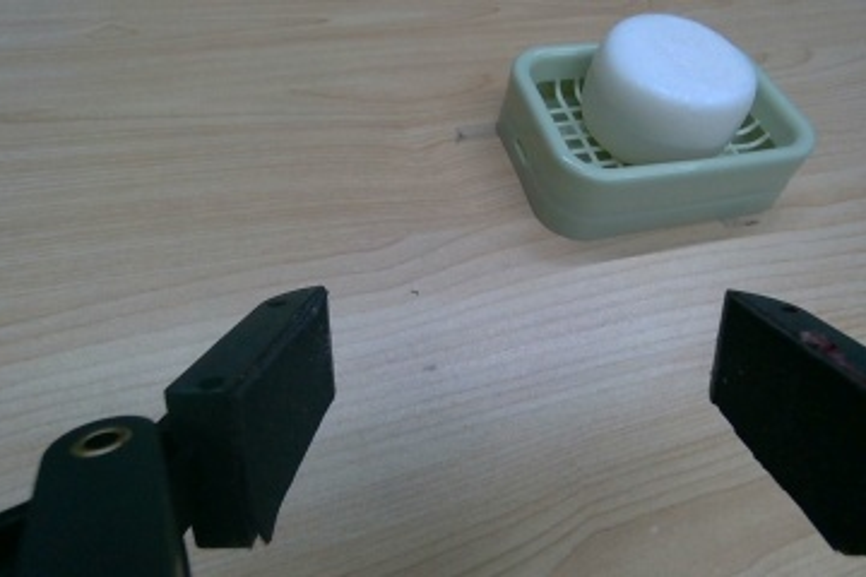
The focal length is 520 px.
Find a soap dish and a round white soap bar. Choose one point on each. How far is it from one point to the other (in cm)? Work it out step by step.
Soap dish: pixel (597, 198), depth ≈ 19.8 cm
Round white soap bar: pixel (667, 97), depth ≈ 19.5 cm
Difference in the image plane ≈ 4.5 cm
Depth difference = 19.8 - 19.5 = 0.3 cm
Total distance = sqrt(difference in the image plane^2 + depth difference^2) = sqrt(4.5^2 + 0.3^2) = 4.5 cm
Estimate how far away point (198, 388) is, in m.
0.064
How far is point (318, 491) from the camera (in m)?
0.153
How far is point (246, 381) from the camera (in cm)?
6.7
